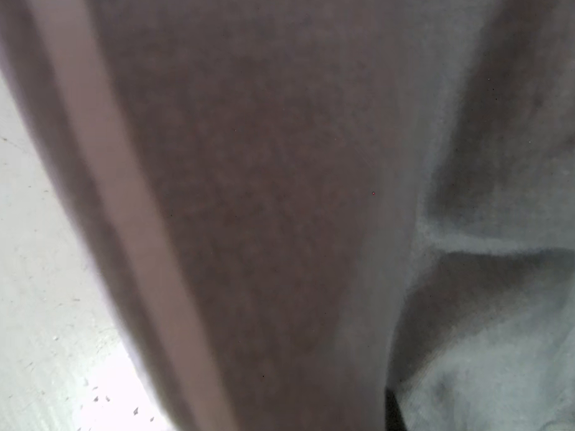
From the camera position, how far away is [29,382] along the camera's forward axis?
0.225 metres

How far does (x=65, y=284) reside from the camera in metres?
0.217

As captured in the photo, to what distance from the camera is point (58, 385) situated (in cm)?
22.9

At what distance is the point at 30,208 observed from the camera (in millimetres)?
205

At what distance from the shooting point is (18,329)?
218mm
